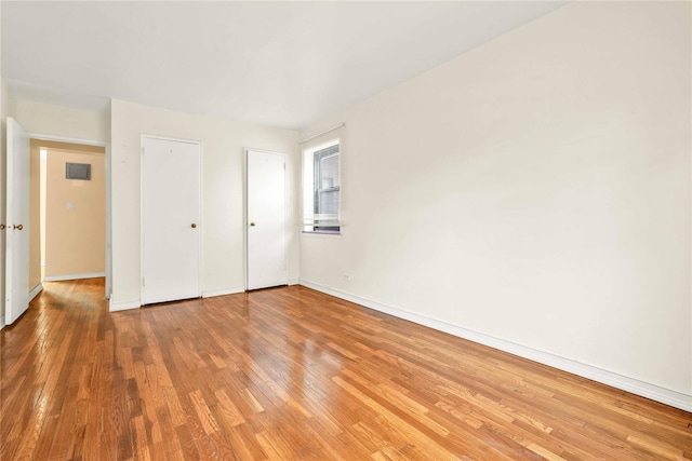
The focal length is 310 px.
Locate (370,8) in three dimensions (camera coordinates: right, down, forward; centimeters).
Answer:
(17, -160, 221)

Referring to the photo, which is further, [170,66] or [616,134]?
[170,66]

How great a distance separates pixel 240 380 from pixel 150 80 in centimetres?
321

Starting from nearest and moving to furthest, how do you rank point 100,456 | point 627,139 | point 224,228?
point 100,456
point 627,139
point 224,228

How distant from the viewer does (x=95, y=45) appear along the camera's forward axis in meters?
2.66

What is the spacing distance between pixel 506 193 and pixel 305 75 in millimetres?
2307

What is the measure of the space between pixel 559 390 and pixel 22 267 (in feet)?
17.8

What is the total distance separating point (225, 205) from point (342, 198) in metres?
1.80

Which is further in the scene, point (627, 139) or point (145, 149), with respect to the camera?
point (145, 149)

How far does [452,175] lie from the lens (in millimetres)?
2947

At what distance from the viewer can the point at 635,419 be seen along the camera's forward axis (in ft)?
5.64

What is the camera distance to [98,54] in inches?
110

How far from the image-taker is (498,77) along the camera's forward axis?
2.60 meters

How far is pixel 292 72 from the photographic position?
3.18 m

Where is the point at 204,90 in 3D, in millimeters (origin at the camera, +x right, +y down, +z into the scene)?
(-1633, -1627, 3564)

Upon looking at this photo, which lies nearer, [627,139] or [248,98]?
[627,139]

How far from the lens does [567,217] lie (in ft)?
7.32

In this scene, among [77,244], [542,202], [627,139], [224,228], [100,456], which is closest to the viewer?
[100,456]

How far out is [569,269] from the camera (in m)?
2.23

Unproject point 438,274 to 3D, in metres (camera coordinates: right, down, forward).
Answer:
(0.93, 0.45, 3.11)

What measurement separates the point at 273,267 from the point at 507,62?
411 centimetres

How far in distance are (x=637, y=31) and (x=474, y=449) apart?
263 cm

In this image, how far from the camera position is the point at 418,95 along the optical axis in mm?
3273
